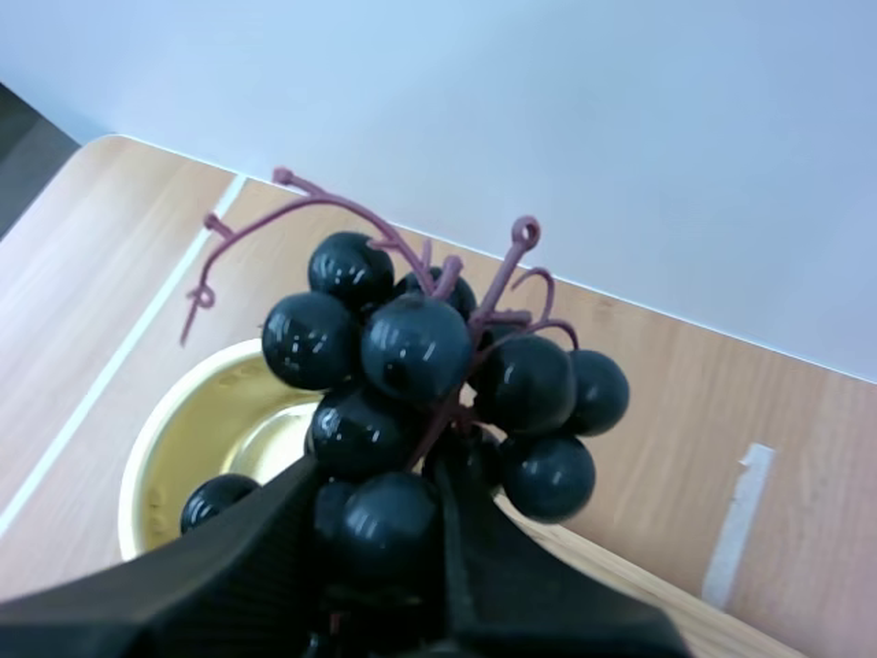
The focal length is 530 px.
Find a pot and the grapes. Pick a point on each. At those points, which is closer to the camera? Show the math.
Pot: pixel (207, 439), depth ≈ 33.8 cm
Grapes: pixel (426, 391), depth ≈ 10.5 cm
Comparison: 10.5 < 33.8
Closer: grapes
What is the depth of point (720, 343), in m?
0.32
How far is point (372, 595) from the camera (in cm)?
9.5
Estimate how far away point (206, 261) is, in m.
0.44
